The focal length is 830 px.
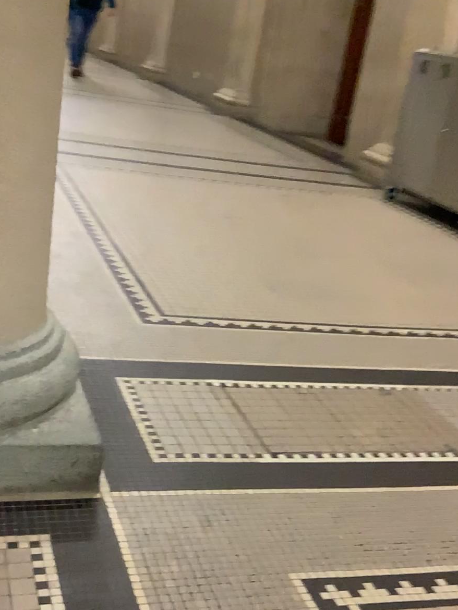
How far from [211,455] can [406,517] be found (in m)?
0.47

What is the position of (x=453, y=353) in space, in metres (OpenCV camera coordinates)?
(0.79, 0.17, 2.95)

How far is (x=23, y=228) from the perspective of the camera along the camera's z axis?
1669mm

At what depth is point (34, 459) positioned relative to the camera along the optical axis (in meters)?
1.65

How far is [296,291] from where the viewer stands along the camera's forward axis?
11.2ft

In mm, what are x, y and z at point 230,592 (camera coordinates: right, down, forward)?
(2, 512, 1453)

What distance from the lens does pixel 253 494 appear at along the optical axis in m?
1.79

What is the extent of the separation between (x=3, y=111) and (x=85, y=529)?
0.79m

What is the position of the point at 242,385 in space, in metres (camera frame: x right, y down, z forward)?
(0.04, 0.23, 2.38)

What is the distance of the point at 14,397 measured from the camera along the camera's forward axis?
5.47ft

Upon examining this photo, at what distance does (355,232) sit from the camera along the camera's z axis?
4792 millimetres

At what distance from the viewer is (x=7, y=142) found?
1.57 m

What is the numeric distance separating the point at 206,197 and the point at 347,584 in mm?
3590

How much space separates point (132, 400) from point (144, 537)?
2.06ft

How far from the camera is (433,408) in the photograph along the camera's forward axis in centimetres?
243

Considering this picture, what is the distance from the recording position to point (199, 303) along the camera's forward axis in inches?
120
